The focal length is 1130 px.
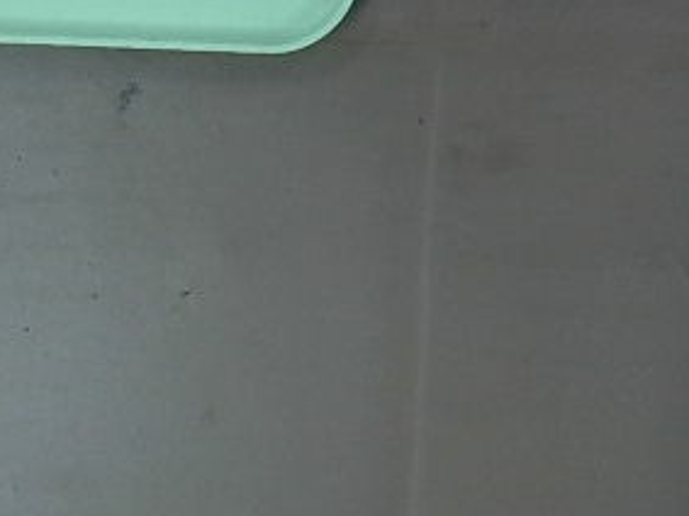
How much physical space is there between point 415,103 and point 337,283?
0.261 feet

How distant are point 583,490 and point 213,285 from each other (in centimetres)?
17.8

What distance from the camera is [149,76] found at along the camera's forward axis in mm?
447

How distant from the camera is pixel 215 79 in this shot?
1.466ft

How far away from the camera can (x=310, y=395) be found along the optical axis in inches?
18.45

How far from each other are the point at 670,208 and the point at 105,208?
0.749ft

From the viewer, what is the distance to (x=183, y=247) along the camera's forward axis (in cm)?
45.9

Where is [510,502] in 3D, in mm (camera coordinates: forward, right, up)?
(475, 70, -104)

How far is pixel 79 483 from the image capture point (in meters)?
0.476

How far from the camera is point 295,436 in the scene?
472mm

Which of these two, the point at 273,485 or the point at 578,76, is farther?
the point at 273,485

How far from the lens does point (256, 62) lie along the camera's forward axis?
445mm

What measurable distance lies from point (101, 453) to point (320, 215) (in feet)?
0.450

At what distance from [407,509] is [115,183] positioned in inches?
7.19

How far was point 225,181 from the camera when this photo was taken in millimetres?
454

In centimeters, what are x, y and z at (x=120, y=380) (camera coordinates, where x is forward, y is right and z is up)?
(46.9, -9.3, -5.1)

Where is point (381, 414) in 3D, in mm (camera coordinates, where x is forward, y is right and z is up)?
(470, 15, -66)

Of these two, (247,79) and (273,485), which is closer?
(247,79)

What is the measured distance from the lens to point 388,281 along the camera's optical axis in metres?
0.460

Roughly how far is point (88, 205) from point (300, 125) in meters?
0.092
